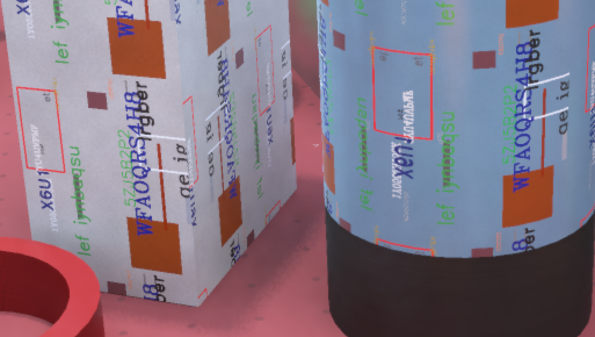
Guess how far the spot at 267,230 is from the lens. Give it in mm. around 550 mm
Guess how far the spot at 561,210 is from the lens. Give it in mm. around 445 mm
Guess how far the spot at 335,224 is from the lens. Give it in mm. around 467 mm
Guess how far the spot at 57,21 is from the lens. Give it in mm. around 471 mm
